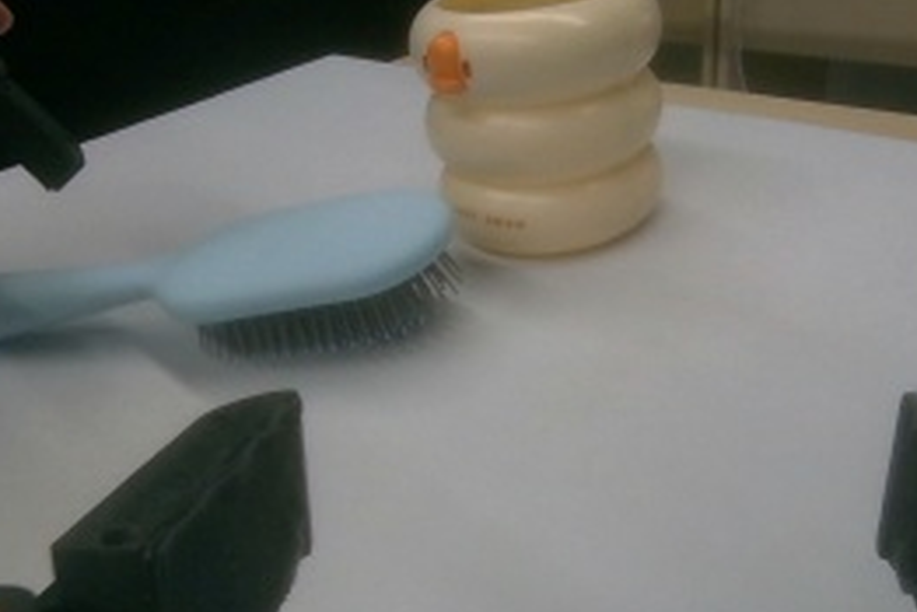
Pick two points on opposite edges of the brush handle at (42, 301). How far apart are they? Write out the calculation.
True size ~ 2.2 cm
Edges: (39, 269), (45, 325)
Size in pixels = sqrt((45 - 39)**2 + (325 - 269)**2) = 56 px
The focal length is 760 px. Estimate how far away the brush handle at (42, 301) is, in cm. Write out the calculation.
Distance from the camera = focal length * true size / size in pixels = 760 * 2.2 / 56 = 29.9 cm
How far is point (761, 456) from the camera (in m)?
0.227
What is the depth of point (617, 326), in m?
0.288
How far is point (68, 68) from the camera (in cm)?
63.2
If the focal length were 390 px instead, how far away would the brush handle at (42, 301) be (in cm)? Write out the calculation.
Distance from the camera = focal length * true size / size in pixels = 390 * 2.2 / 56 = 15.3 cm
